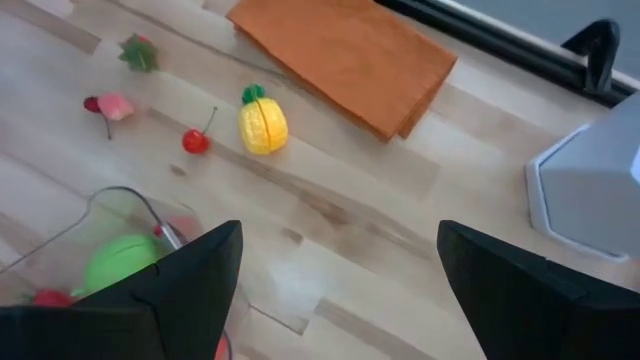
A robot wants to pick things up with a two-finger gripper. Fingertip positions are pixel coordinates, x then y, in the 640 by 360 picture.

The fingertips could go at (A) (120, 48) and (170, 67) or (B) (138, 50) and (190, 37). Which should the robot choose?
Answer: A

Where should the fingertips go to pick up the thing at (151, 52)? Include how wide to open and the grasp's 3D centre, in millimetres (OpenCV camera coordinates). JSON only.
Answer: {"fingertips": [[125, 75], [161, 41]], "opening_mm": 57, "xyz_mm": [-200, -138, 368]}

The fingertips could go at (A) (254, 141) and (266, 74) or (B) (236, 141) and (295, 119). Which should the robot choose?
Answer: B

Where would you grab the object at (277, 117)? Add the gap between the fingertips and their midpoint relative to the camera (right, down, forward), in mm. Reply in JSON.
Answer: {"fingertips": [[233, 130], [293, 111]], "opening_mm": 67, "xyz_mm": [-60, -62, 345]}

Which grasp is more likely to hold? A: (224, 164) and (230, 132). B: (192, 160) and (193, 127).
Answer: B

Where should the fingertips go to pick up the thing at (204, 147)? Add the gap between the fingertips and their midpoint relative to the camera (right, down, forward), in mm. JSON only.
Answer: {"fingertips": [[186, 162], [210, 127]], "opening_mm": 45, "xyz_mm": [-132, -38, 353]}

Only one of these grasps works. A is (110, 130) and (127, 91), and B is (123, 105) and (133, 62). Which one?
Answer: A

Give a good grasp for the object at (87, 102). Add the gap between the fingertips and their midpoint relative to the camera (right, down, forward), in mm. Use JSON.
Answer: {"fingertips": [[105, 140], [120, 81]], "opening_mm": 69, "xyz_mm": [-232, -78, 361]}

